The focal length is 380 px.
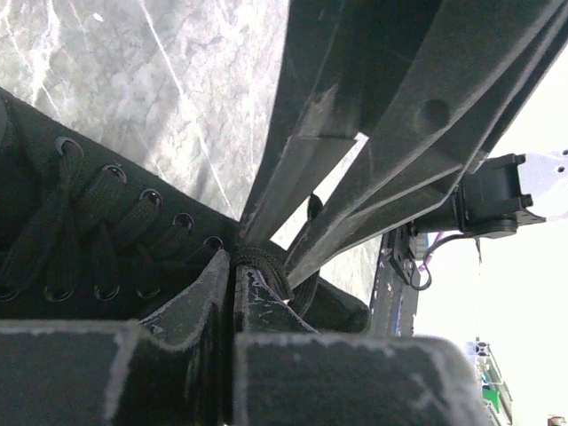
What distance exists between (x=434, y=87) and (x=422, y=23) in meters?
0.029

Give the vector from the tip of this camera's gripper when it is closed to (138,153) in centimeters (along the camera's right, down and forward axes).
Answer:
(-5.7, -5.0, 4.7)

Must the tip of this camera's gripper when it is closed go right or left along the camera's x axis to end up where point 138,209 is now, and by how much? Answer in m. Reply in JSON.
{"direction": "left", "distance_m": 0.033}

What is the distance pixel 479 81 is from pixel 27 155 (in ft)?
0.409

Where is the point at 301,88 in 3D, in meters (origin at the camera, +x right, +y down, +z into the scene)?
(0.005, -0.039, 0.122)

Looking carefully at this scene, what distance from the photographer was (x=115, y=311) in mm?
135

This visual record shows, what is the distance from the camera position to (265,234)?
0.513 ft

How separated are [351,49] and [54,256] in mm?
114

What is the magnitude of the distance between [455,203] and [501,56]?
0.423m

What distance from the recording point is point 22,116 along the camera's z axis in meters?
0.113

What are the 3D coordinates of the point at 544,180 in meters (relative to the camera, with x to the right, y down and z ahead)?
(0.265, -0.033, 0.412)

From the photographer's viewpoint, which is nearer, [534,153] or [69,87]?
[69,87]

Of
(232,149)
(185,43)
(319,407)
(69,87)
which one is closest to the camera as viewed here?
(319,407)

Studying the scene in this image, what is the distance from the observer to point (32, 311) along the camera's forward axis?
112mm

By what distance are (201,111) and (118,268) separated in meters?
0.138

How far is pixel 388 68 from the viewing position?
0.136m

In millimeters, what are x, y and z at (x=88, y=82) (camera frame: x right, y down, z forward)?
(-94, -63, 177)

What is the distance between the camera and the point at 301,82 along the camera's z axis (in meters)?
0.121

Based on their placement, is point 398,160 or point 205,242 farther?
point 205,242

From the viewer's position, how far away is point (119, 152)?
0.609 ft

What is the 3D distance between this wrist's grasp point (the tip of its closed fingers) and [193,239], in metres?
0.019

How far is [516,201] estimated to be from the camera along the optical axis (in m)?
0.428

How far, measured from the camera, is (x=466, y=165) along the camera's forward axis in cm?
13.9

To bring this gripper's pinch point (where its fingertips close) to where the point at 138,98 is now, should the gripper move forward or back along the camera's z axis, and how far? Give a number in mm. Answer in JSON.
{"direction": "forward", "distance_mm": 52}

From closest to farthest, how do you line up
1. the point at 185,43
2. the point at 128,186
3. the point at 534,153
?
1. the point at 128,186
2. the point at 185,43
3. the point at 534,153

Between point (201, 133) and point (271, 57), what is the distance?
0.119 metres

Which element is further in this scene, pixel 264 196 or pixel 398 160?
pixel 264 196
